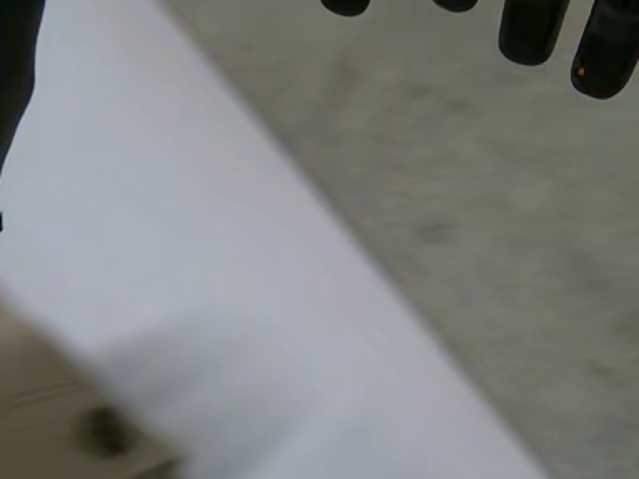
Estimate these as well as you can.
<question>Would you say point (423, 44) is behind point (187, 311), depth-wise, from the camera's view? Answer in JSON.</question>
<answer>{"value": true}</answer>
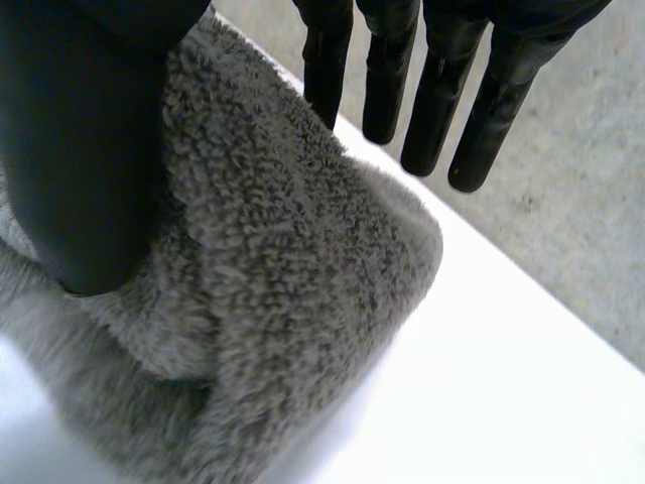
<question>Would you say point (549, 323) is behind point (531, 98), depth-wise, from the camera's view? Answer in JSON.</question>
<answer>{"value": false}</answer>
